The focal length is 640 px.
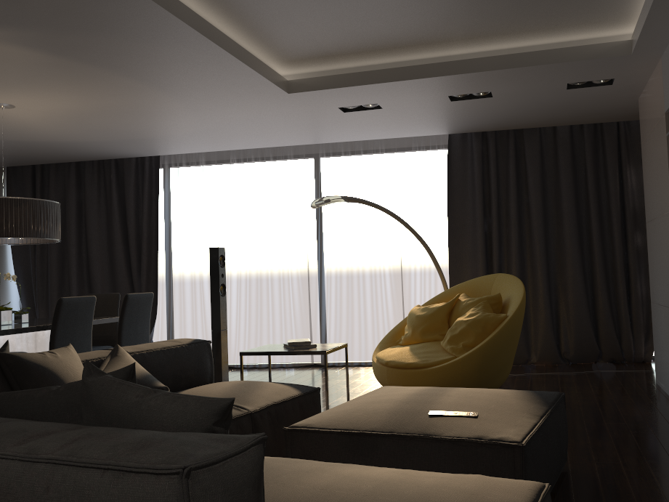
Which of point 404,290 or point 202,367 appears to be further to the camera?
point 404,290

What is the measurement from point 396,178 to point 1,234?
13.2 feet

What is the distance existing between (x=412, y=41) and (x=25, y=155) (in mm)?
4871

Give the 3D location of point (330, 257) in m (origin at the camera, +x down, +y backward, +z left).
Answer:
(0.08, -7.45, 0.04)

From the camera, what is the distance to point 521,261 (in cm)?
668

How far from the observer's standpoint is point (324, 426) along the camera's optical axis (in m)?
2.76

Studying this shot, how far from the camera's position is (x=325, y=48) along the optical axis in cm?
465

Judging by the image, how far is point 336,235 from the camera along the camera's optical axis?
7.50 metres

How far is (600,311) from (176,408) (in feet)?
18.9

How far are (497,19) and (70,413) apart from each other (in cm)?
353

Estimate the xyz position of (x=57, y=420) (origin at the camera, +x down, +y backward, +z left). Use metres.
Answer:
(0.47, -1.87, 0.77)

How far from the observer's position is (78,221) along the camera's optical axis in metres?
7.99

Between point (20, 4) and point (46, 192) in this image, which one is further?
point (46, 192)

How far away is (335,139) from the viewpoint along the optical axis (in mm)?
6826

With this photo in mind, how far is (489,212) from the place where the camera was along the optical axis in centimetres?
679

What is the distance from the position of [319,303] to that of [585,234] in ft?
10.0

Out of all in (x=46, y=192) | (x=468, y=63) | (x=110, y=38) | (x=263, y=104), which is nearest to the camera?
(x=110, y=38)

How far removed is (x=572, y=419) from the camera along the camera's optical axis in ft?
13.8

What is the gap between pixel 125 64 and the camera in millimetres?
4390

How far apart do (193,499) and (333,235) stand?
628 centimetres

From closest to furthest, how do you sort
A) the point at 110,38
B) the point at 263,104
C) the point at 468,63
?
the point at 110,38
the point at 468,63
the point at 263,104

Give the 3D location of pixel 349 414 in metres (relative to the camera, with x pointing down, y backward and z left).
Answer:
(0.73, -2.86, -0.07)

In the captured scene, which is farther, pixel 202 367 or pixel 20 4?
pixel 202 367
